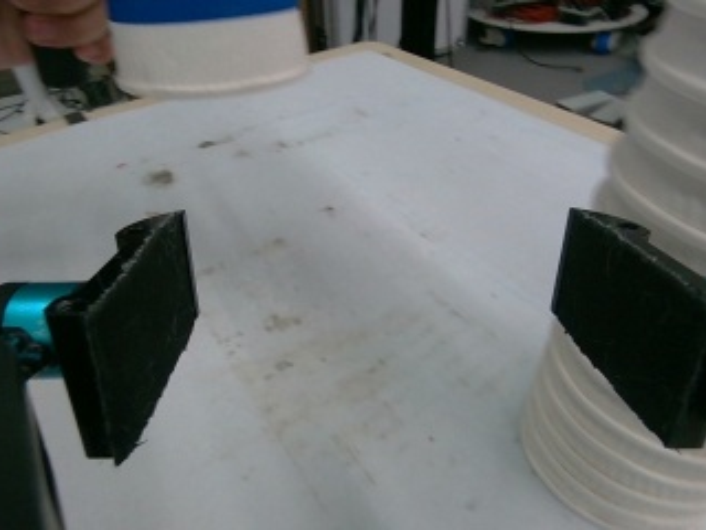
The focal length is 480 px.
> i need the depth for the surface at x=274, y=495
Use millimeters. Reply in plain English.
The camera sees the surface at x=274, y=495 at a depth of 199 millimeters.
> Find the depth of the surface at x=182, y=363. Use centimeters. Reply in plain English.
The depth of the surface at x=182, y=363 is 25.4 centimeters.
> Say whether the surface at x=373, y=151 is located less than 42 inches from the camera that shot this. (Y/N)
Y
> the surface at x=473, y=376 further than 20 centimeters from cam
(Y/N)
Y
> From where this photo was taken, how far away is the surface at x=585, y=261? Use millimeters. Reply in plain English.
The range from the camera to the surface at x=585, y=261 is 102 millimeters.
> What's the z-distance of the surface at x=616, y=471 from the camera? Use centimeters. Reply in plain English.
The distance between the lens and the surface at x=616, y=471 is 16.6 centimeters.
